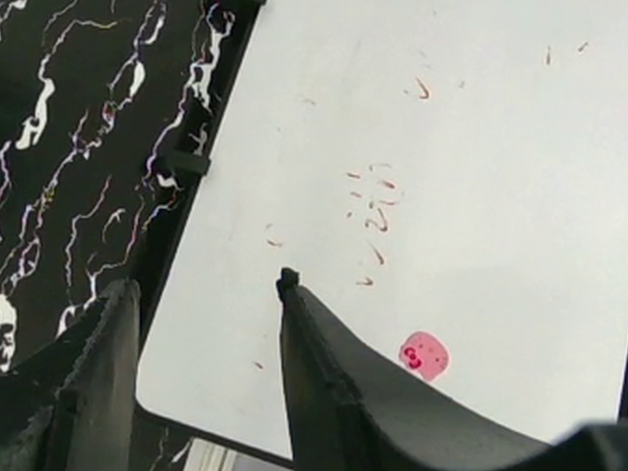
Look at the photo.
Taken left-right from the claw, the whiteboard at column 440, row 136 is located 15.8 centimetres to the right.
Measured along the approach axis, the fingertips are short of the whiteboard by 27.3 centimetres.
